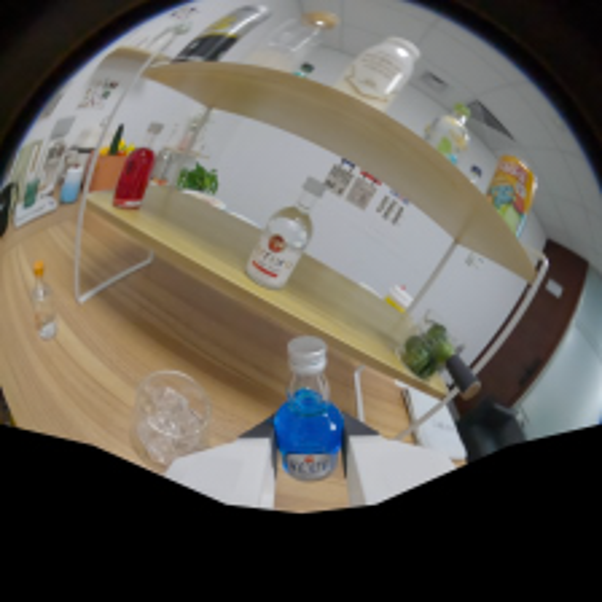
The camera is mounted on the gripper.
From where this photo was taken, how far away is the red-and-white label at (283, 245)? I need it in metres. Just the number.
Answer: 0.179
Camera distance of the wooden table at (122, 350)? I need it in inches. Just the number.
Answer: 8.9
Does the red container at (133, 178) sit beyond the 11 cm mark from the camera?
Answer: yes
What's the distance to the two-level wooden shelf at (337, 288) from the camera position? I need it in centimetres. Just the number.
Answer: 29.7
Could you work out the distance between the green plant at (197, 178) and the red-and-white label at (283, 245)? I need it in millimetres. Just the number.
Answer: 1333
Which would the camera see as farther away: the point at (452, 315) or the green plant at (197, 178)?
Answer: point at (452, 315)
